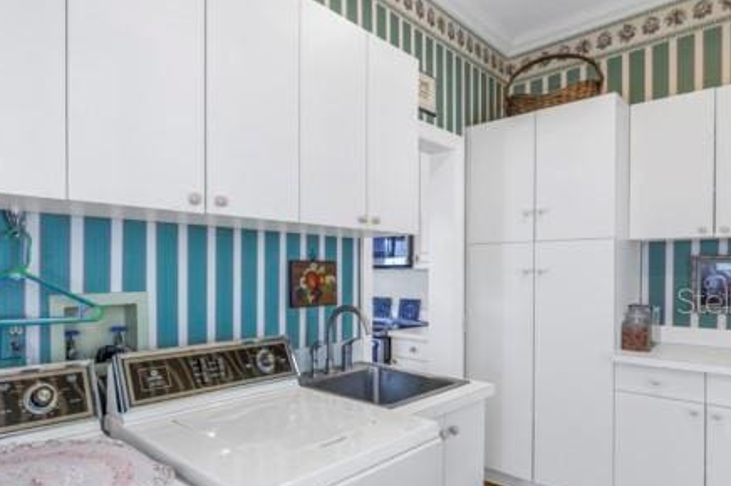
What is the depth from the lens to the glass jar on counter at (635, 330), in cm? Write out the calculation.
Edge pixels: (636, 303), (636, 351)
True span parallel to the image plane ≈ 25.9 cm
Span in the image = 351 − 303 = 48 px
Focal length ≈ 490 px
Distance = focal length × true span ÷ span in the image = 490 × 25.9 ÷ 48 = 264.4 cm
